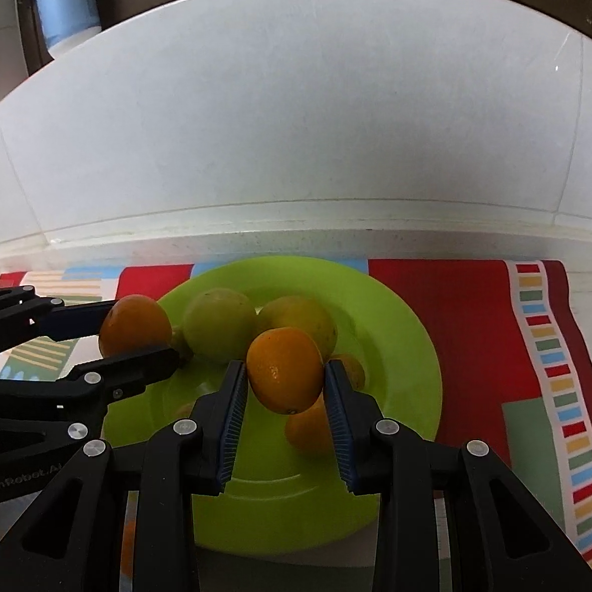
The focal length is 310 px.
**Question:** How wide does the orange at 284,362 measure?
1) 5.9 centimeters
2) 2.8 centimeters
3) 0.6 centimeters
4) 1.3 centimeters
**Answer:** 2

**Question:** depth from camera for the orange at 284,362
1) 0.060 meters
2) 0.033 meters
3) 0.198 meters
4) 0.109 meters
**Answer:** 4

